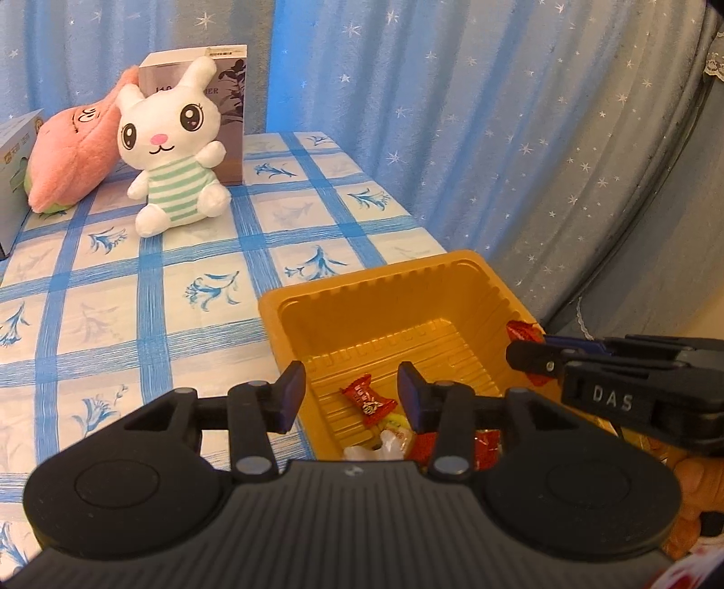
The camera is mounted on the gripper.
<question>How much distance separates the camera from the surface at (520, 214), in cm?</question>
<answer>It's roughly 91.2 cm from the lens.</answer>
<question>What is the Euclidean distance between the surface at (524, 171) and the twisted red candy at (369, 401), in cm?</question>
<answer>Looks like 80.2 cm.</answer>
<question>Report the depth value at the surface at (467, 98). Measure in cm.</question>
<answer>Estimated at 56.9 cm.</answer>
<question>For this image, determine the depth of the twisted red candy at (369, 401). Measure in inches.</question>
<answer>The twisted red candy at (369, 401) sits about 9.6 in away.</answer>
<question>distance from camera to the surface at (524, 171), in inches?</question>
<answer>The camera is 30.8 in from the surface at (524, 171).</answer>
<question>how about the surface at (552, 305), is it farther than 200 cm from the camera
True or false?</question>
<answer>False.</answer>
